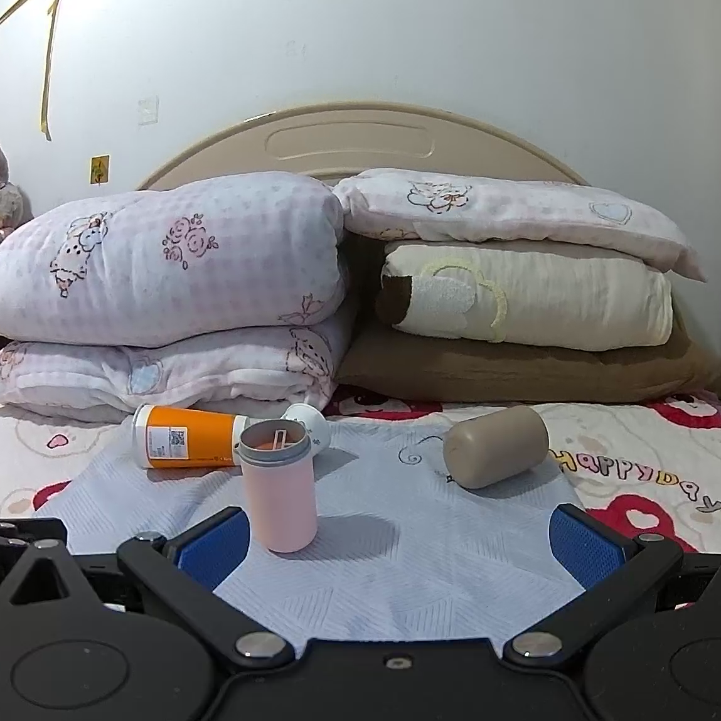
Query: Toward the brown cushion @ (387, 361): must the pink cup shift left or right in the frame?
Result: right
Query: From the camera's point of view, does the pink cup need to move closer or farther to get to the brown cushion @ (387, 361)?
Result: farther
